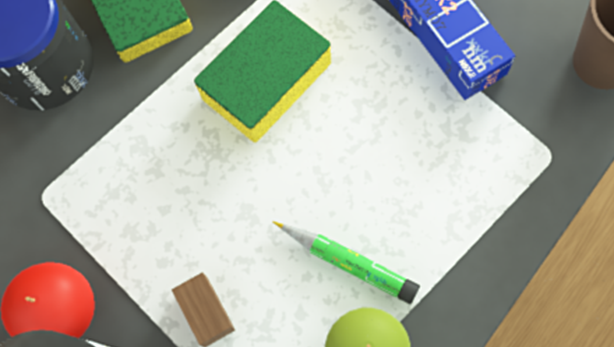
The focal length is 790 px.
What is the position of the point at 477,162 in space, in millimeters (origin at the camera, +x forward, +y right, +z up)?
(664, 146, 9)

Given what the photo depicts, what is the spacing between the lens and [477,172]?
662mm

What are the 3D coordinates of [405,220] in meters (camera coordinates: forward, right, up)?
(0.652, 0.082, -0.040)

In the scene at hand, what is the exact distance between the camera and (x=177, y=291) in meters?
0.619

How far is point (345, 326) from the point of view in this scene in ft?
1.891

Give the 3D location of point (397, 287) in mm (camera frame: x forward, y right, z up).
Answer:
(619, 71, -90)

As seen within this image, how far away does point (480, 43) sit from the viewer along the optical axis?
65.6 centimetres

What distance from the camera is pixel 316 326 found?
2.066 ft

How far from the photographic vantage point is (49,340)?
440 mm

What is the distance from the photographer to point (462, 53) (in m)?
0.654

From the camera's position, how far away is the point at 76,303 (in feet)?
1.959

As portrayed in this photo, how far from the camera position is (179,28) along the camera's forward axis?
703 millimetres
